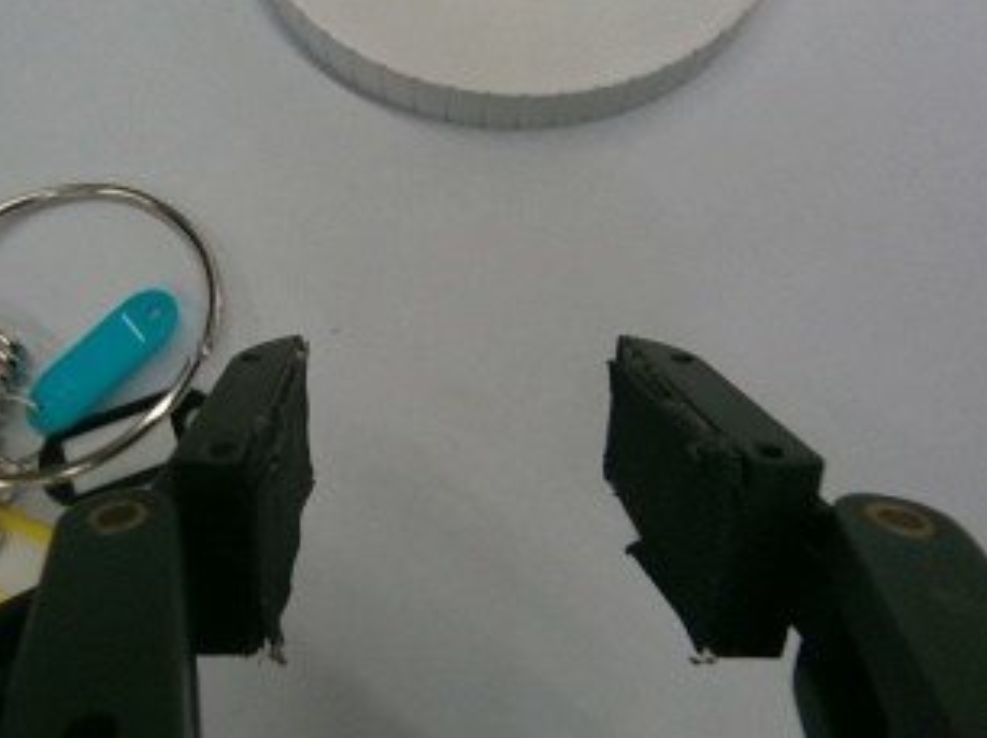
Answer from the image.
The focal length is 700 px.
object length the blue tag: 1.9 inches
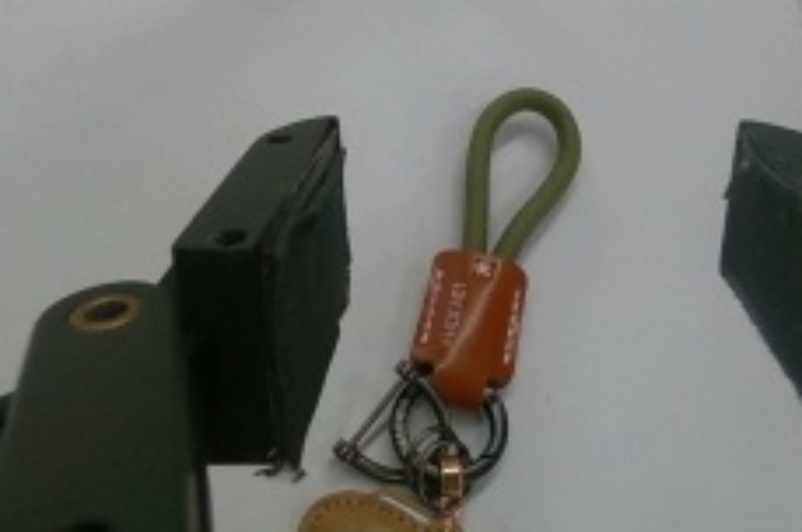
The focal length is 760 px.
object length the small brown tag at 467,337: 1.5 inches
